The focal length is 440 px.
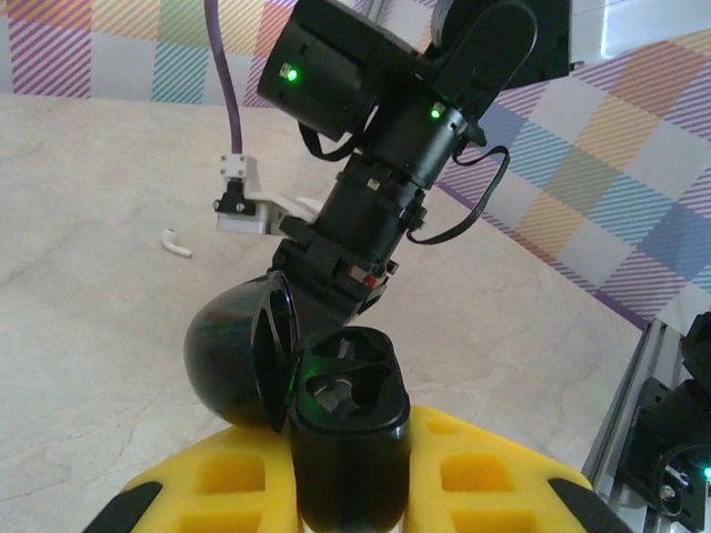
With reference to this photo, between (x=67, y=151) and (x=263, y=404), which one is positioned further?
(x=67, y=151)

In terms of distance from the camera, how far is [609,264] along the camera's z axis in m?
0.723

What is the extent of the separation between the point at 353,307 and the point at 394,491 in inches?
7.78

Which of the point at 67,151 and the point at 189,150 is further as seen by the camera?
the point at 189,150

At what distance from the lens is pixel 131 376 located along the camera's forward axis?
28.9cm

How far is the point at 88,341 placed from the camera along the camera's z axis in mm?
298

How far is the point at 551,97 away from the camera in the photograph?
0.722m

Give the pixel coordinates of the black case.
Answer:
(347,391)

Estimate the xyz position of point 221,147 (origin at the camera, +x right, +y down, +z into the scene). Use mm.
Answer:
(-178, -169, 606)

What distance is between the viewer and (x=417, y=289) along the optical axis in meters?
0.503

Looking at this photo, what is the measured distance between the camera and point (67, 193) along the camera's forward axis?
1.346 feet

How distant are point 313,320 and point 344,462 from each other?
0.678 feet

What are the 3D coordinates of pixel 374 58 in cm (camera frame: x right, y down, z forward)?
(1.4, -11.8, 24.3)

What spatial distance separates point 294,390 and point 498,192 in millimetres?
810

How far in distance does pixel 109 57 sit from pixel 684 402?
78.9cm

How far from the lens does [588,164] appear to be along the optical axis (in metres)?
0.711

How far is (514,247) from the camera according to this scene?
0.716 meters

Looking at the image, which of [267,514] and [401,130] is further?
[401,130]
